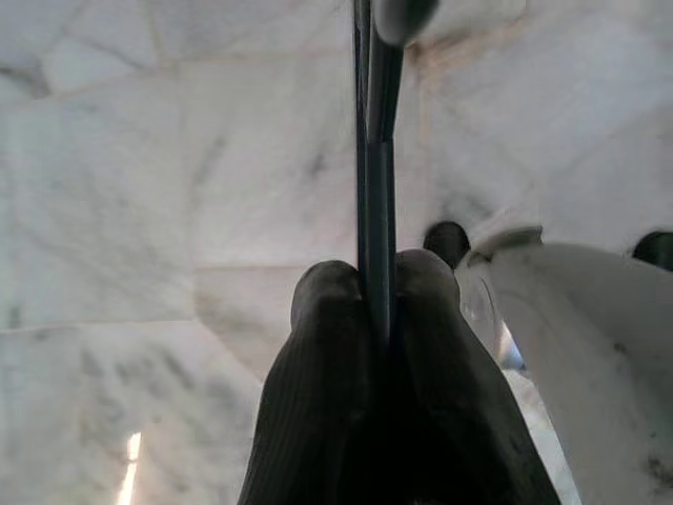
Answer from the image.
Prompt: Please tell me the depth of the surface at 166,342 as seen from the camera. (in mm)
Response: Seen from the camera, the surface at 166,342 lies at a depth of 702 millimeters.

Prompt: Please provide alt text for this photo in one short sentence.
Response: Two dark gripper fingers hold a slim dark object above a stone-tiled surface.

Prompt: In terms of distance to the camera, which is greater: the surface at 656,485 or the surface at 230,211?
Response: For the surface at 656,485 versus the surface at 230,211, the deeper object is the surface at 230,211.

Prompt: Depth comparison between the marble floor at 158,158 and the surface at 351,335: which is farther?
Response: Out of the marble floor at 158,158 and the surface at 351,335, the one further from the camera is the marble floor at 158,158.

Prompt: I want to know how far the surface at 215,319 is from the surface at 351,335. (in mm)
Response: A string stretched from the surface at 215,319 to the surface at 351,335 would measure 658 millimeters.

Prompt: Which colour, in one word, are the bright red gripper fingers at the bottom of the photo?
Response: Black

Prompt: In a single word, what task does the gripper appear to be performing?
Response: Grasping

